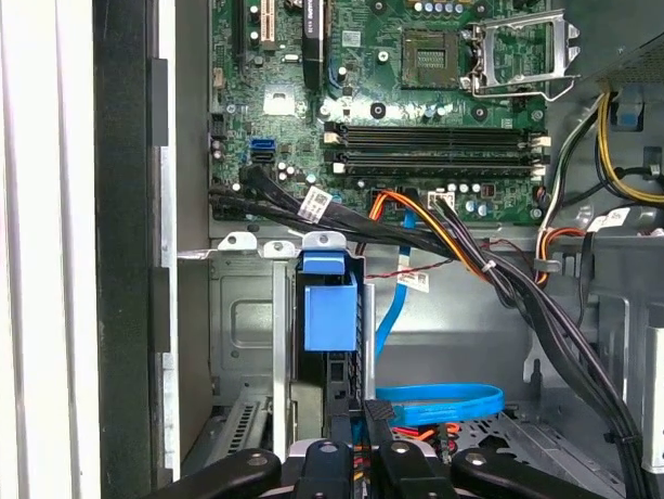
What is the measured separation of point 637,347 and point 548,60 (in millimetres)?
206

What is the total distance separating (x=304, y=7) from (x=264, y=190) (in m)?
0.10

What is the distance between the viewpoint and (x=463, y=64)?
1.034 ft

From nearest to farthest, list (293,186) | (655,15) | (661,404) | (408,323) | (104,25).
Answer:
1. (104,25)
2. (661,404)
3. (655,15)
4. (293,186)
5. (408,323)

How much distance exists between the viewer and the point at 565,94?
31.5 cm

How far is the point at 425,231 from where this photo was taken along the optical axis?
0.27 m

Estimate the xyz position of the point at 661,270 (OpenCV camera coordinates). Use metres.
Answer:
(0.165, 0.011, 0.214)

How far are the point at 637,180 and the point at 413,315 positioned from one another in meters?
0.20

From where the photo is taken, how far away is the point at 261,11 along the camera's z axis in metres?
0.29

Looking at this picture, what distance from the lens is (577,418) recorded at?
0.28m

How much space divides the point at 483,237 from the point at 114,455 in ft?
0.89

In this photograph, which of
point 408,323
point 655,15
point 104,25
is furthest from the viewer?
point 408,323

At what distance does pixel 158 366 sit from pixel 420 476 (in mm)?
104

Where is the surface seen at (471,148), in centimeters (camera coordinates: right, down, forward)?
(10.1, -7.3, 31.0)

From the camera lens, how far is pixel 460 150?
312mm

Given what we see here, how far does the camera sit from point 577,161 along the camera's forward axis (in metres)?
0.33

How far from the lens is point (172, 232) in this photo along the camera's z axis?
158mm

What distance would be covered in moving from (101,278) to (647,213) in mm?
383

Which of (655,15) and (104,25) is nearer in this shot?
(104,25)

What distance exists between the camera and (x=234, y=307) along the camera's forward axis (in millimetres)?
322

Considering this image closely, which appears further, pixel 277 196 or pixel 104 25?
pixel 277 196

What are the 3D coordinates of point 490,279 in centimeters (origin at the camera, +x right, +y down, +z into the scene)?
(9.6, 1.8, 26.2)
